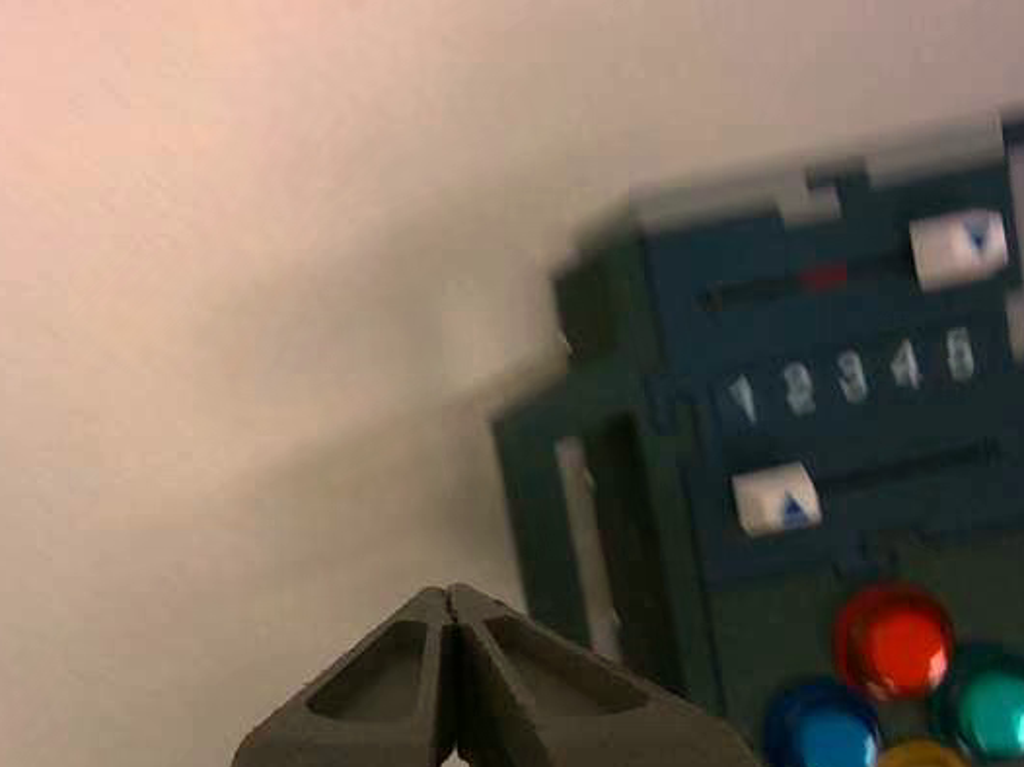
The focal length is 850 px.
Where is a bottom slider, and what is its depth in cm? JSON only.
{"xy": [777, 503], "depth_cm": 23.5}
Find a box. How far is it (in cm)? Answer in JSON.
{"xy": [680, 468], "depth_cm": 23.7}
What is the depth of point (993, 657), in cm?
23.7
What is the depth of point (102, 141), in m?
0.317
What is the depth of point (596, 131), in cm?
31.7
